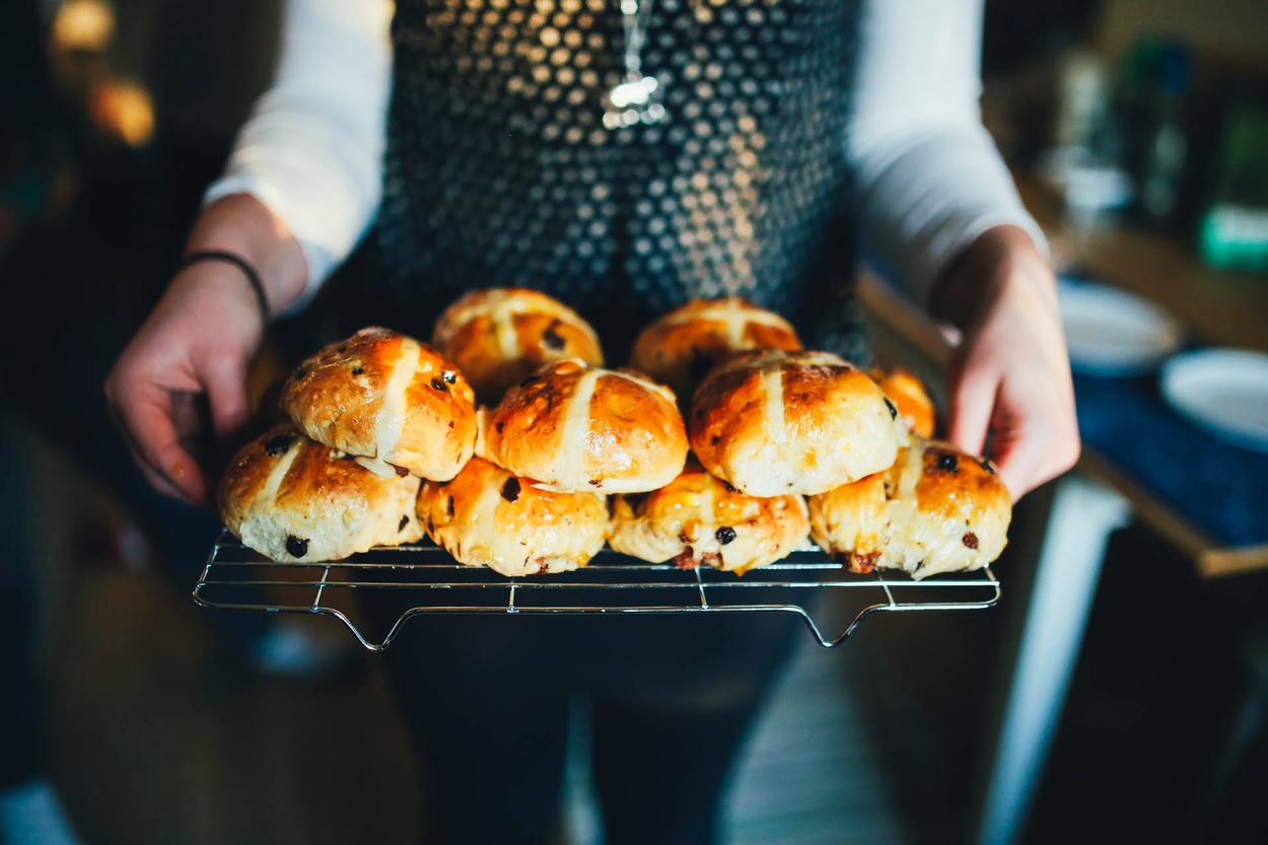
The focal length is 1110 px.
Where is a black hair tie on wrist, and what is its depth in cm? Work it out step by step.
Location: (238, 266)
Edge pixels: (199, 251), (272, 312)
Size in pixels = √((272 - 199)² + (312 - 251)²) = 95 px
Actual size ≈ 4.4 cm
Depth = focal length × actual size / size in pixels = 1110 × 4.4 / 95 = 51.4 cm
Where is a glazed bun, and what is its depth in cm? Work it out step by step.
Location: (586, 430)
Edge pixels: (482, 423), (685, 438)
Size in pixels = √((685 - 482)² + (438 - 423)²) = 204 px
Actual size ≈ 8.1 cm
Depth = focal length × actual size / size in pixels = 1110 × 8.1 / 204 = 44.1 cm
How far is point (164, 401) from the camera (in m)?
0.486
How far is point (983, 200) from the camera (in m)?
0.562
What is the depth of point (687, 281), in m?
0.573
